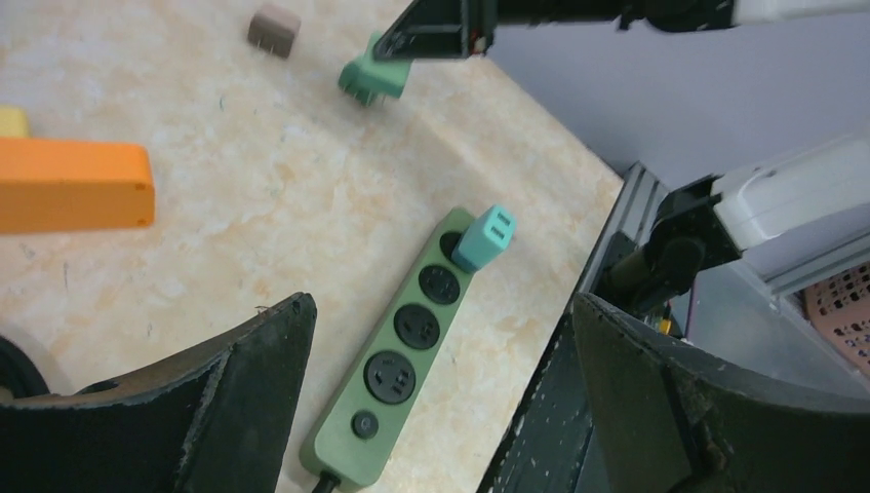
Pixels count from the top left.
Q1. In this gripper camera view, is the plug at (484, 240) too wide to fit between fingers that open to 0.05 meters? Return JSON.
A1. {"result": false}

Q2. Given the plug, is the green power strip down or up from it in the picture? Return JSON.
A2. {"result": "down"}

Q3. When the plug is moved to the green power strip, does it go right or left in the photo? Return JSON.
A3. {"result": "left"}

